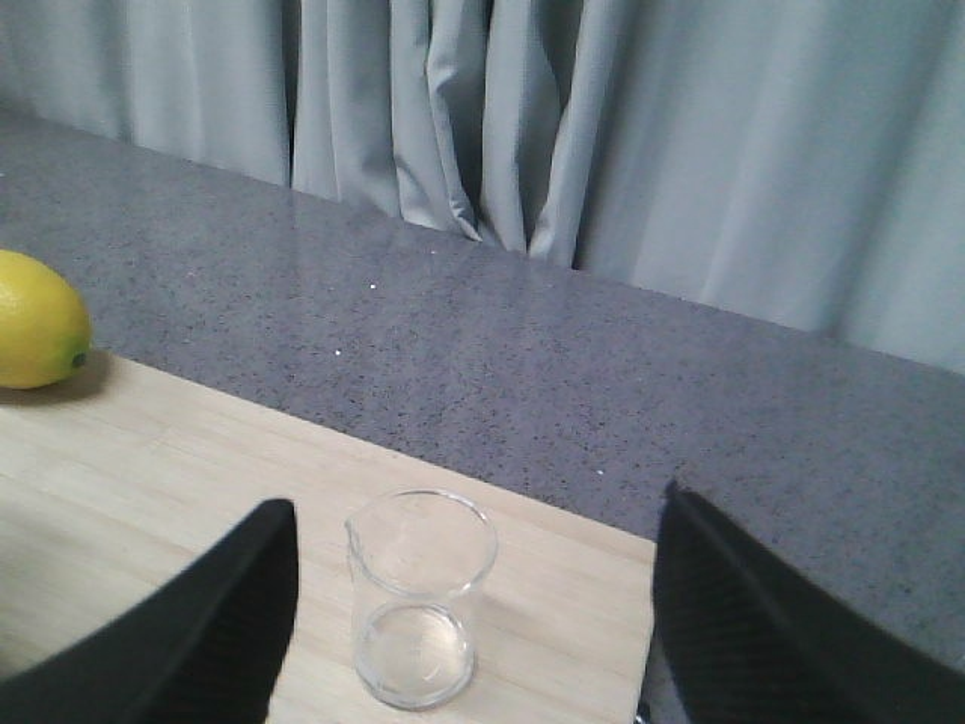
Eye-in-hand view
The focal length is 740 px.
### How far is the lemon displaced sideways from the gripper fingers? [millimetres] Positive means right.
-207

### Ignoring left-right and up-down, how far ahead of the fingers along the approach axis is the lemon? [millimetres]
240

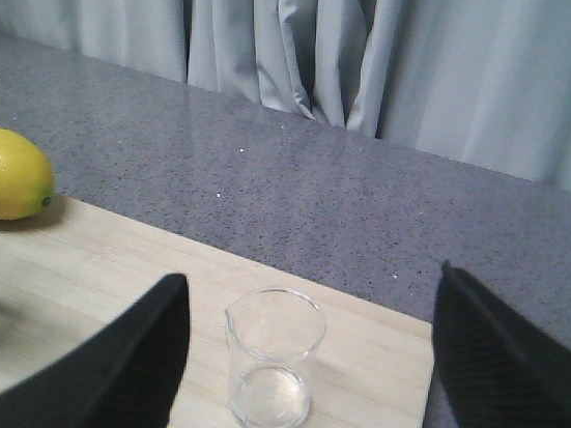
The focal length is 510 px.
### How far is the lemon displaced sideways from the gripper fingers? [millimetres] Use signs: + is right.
-211

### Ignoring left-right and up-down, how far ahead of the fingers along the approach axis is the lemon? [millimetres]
245

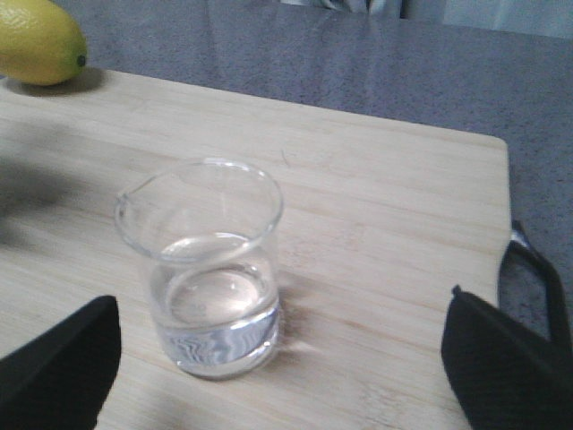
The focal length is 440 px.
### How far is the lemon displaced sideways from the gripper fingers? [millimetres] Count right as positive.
-165

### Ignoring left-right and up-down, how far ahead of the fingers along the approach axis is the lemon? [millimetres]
224

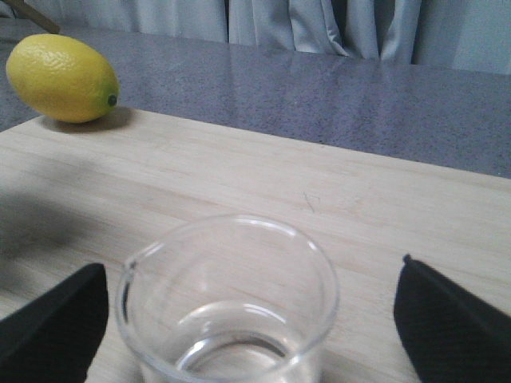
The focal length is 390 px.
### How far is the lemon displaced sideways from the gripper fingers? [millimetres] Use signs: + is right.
-136

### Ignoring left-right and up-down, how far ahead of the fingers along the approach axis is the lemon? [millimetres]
191

